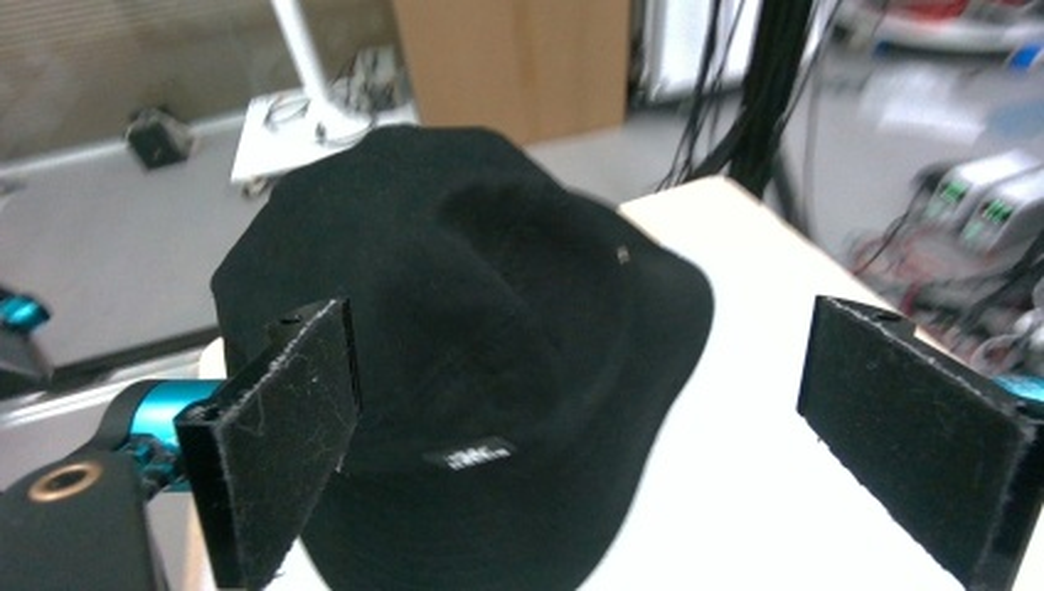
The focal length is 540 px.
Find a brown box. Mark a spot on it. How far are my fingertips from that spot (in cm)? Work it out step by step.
Where the fingertips would meet: pixel (564, 326), depth: about 11.2 cm
Brown box: pixel (515, 62), depth: about 176.3 cm
Forward = object depth - fingertip depth = 176.3 - 11.2 = 165.1 cm
Right of the fingertips: about -2.8 cm
Down from the fingertips: about -77.3 cm
Total distance = sqrt(forward^2 + right^2 + down^2) = sqrt(165.1^2 + (-2.8)^2 + (-77.3)^2) = 182.3 cm
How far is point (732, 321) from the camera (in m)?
0.456
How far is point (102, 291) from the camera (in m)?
1.571
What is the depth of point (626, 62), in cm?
192.6
